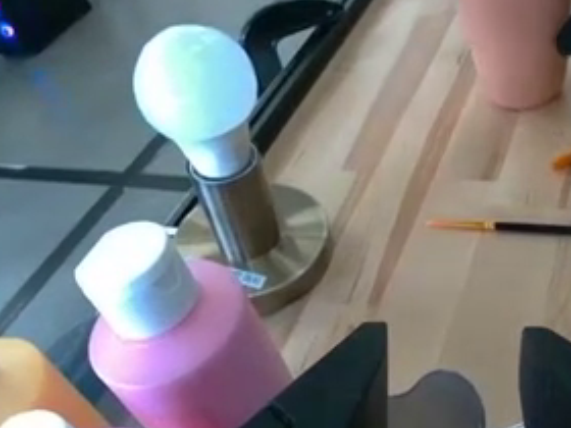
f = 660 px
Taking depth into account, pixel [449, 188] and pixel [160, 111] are nineteen centimetres apart.
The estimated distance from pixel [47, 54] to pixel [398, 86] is three hundred eleven centimetres.
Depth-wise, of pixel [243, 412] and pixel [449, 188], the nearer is pixel [243, 412].
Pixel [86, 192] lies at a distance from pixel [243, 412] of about two hundred seventeen centimetres.
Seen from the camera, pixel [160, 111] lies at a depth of thirty-three centimetres.
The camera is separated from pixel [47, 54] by three hundred thirty-four centimetres.
